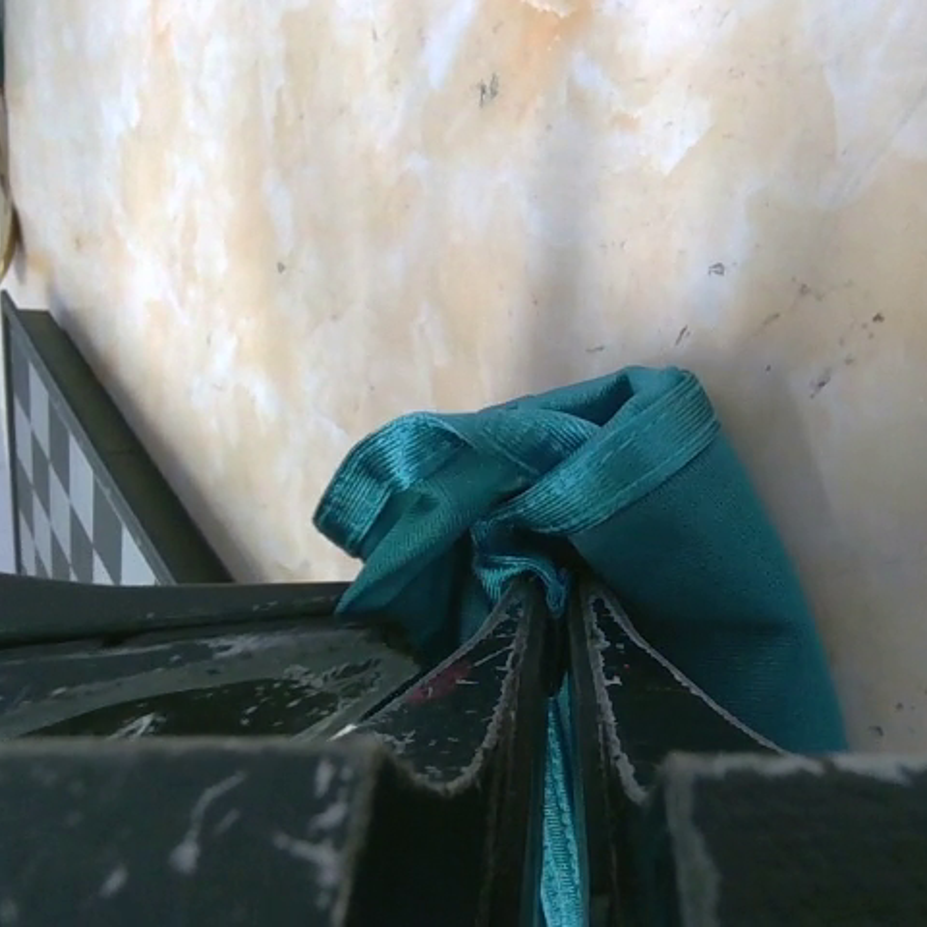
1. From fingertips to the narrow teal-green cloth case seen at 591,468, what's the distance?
About 4.0 cm
